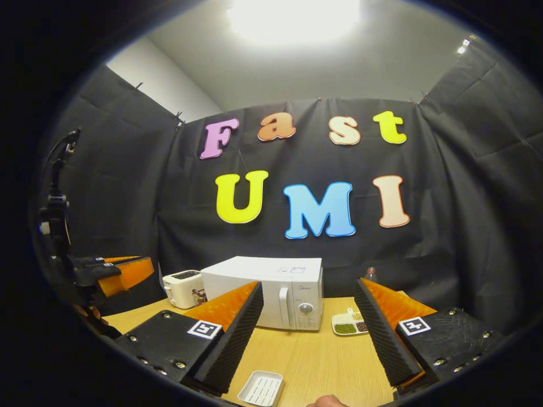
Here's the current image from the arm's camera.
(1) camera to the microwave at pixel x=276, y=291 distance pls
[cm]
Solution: Its depth is about 46.0 centimeters.
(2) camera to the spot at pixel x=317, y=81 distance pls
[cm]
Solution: Its depth is about 189.1 centimeters.
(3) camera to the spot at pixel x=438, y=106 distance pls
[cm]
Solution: Its depth is about 56.8 centimeters.
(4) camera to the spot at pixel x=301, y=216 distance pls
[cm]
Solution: Its depth is about 85.5 centimeters.
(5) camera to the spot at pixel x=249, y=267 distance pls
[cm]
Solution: Its depth is about 62.1 centimeters.
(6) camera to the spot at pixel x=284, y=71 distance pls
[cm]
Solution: Its depth is about 180.6 centimeters.
